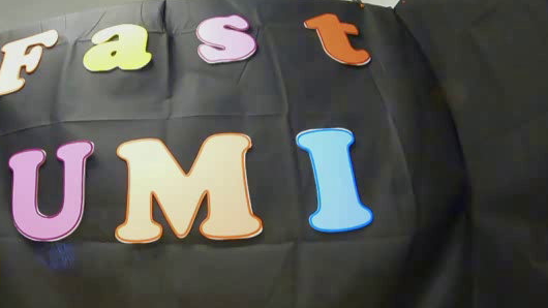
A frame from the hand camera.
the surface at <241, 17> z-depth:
113.3cm.
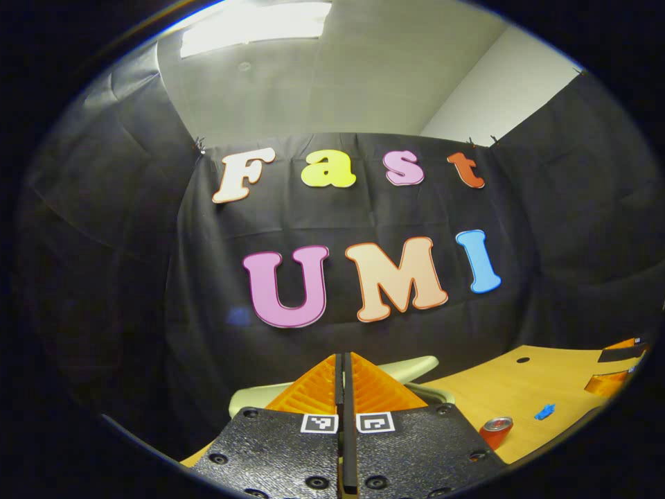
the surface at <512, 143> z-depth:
76.1cm.
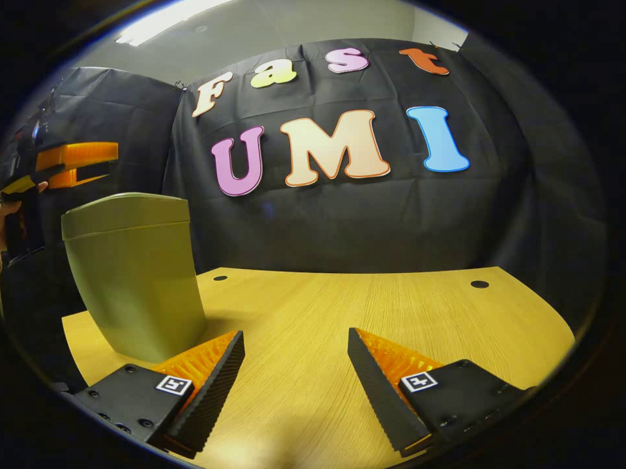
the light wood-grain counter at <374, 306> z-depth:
45.0cm.
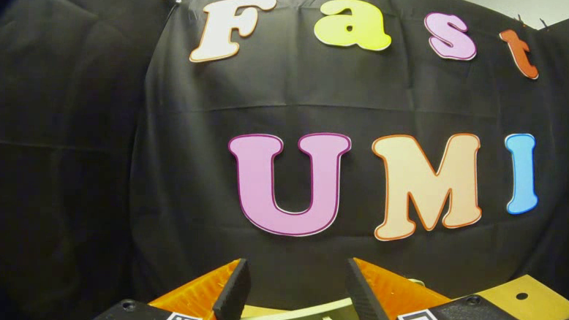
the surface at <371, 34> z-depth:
55.3cm.
